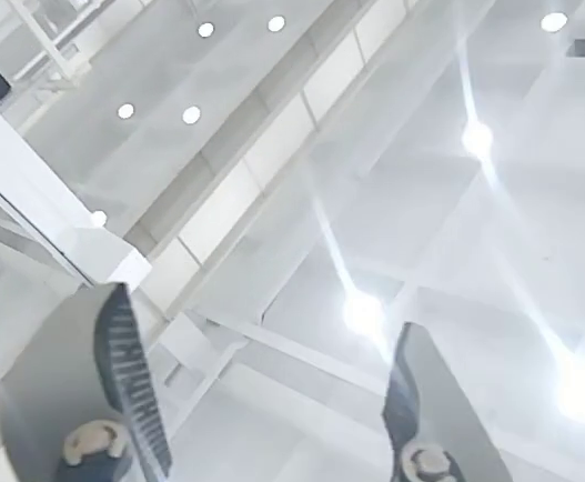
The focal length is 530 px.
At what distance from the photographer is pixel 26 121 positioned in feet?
22.555

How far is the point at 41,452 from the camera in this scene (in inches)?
3.46

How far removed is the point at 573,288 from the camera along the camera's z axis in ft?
15.981

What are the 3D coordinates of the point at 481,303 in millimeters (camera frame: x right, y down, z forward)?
(1831, 610, 5205)

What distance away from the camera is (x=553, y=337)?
15.530 feet

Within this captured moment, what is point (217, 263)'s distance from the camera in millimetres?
7192

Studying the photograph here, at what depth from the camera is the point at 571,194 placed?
5.308 meters

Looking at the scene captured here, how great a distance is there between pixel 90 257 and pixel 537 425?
4957 mm

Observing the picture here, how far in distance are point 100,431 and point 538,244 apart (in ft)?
18.569

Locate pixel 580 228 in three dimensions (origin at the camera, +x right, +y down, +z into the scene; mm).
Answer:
(2672, -113, 5108)

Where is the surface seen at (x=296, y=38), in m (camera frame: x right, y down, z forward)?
(0.044, -2.507, 7.126)

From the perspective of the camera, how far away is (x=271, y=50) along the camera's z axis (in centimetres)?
714.5

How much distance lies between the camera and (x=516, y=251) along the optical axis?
529.4 centimetres

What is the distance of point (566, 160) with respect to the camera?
18.083 ft
